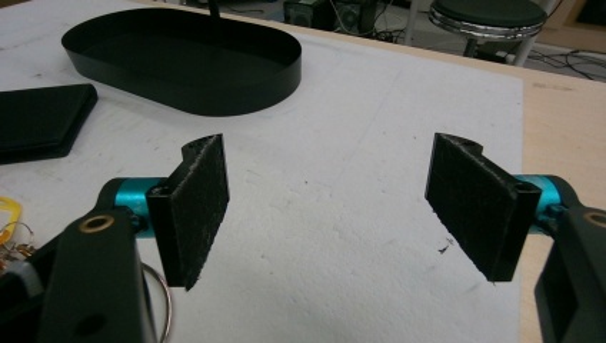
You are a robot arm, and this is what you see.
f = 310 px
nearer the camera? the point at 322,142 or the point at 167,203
The point at 167,203.
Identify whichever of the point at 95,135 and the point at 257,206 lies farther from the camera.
The point at 95,135.
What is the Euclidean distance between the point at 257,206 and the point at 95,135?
6.7 inches.
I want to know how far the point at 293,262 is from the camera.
7.1 inches.
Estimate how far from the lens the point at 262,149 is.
10.0 inches.
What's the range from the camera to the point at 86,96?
11.3 inches.
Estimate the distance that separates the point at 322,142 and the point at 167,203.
7.8 inches.
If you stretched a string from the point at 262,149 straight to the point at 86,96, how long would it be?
7.1 inches.
